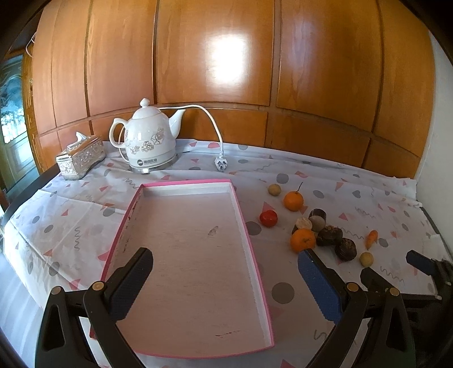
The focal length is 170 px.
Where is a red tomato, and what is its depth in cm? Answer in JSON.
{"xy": [268, 217], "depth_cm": 27.8}
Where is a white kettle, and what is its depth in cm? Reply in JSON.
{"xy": [150, 133], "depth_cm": 38.6}
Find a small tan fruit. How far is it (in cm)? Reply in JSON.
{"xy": [367, 258], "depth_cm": 20.4}
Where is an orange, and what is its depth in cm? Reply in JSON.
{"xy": [302, 239], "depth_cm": 22.7}
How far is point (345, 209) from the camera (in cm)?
33.7
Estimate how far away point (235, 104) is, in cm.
47.8
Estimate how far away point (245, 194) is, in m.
0.355
